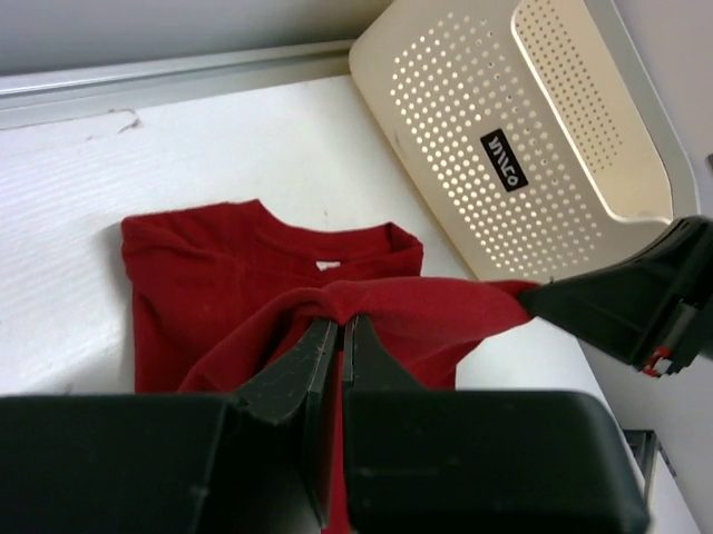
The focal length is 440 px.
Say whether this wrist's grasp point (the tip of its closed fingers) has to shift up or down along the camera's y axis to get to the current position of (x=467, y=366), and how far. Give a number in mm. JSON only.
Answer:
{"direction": "down", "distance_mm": 77}

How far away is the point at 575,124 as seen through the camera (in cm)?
56.3

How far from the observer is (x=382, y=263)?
1.207ft

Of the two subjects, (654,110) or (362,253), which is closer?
(362,253)

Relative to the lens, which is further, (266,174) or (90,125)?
(266,174)

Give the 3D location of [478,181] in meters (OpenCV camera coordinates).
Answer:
(0.113, -0.087, 0.412)

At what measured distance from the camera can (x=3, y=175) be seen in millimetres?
217

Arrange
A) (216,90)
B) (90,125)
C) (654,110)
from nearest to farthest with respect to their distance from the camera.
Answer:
(90,125), (216,90), (654,110)

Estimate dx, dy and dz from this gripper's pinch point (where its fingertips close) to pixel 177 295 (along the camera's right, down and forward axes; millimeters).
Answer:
(-95, -4, 90)

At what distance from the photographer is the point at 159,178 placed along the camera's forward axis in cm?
27.2

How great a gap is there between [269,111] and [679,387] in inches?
27.98

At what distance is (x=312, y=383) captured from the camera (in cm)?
8.9

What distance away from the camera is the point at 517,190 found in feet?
1.297

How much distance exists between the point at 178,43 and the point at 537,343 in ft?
1.624

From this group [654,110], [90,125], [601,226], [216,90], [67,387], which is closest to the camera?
[67,387]

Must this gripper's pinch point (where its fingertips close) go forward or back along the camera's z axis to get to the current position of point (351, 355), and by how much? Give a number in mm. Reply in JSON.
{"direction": "back", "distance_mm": 47}

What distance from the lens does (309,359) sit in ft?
0.326

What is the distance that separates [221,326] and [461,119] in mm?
281

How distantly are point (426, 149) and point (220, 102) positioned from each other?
0.198 meters

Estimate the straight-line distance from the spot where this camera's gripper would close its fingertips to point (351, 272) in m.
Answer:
0.201

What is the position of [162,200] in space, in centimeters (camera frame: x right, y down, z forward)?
(-12.3, -4.5, 26.9)

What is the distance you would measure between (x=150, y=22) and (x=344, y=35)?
0.695 ft

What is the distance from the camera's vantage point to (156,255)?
0.238 metres

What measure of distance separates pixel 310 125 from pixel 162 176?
0.146 meters

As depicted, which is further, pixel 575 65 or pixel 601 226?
pixel 575 65

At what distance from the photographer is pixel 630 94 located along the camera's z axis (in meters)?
0.519

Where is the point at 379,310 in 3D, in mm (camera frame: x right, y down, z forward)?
(7, 13, 150)
